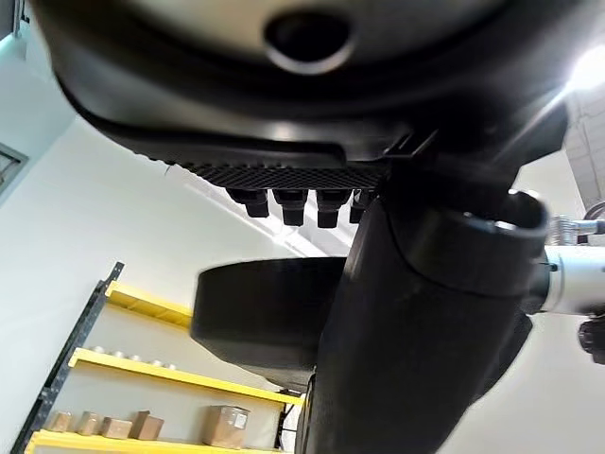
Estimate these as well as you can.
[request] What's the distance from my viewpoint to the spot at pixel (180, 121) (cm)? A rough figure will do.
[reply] The spot at pixel (180, 121) sits about 6cm away.
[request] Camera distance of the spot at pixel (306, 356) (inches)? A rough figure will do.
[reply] Estimated at 4in.
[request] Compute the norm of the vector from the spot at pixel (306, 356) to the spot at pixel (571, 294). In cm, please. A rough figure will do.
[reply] I'd say 26cm.
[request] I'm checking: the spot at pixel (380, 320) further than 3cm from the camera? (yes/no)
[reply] yes
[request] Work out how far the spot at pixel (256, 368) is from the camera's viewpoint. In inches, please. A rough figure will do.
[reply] 5in.
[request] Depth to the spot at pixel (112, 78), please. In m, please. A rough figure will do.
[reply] I'd estimate 0.05m.
